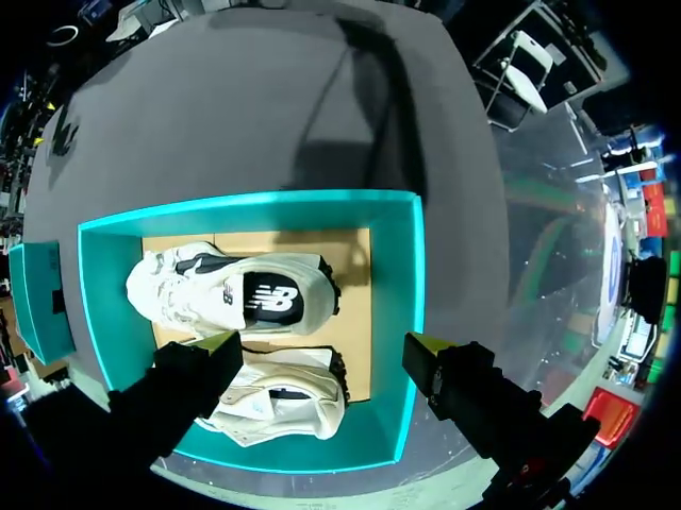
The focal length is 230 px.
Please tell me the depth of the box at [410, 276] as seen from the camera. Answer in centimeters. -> 17.8 cm
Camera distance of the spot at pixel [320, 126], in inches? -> 11.6 in
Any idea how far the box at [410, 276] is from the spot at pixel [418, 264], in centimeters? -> 1.6 cm
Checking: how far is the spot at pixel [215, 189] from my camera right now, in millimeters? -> 282 mm
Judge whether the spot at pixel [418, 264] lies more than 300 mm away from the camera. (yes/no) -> no
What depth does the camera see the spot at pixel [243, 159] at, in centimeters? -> 28.5 cm
